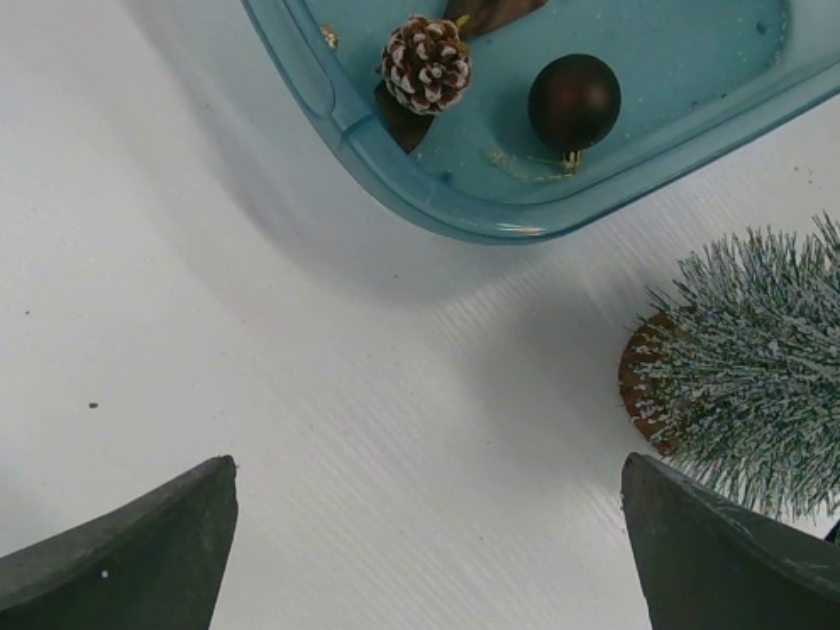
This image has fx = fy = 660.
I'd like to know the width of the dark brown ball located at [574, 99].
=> 1.8 in.
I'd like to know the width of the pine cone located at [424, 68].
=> 1.6 in.
